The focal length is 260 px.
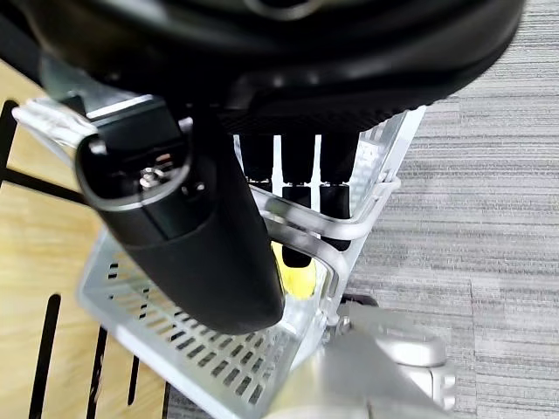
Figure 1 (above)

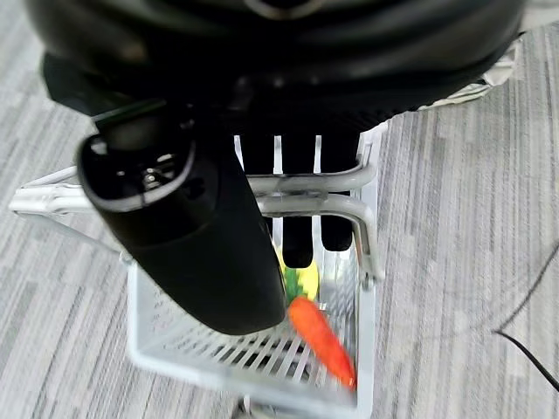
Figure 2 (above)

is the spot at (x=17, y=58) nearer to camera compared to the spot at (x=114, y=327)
No.

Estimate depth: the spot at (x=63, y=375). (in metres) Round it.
0.63 m.

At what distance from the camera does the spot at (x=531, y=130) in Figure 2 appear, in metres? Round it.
0.72 m.

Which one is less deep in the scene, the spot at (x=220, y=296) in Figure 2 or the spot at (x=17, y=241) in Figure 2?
The spot at (x=220, y=296) in Figure 2.

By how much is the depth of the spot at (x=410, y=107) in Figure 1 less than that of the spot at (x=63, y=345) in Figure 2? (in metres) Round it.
0.58 m.

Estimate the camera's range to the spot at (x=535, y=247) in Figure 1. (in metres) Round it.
0.57 m.

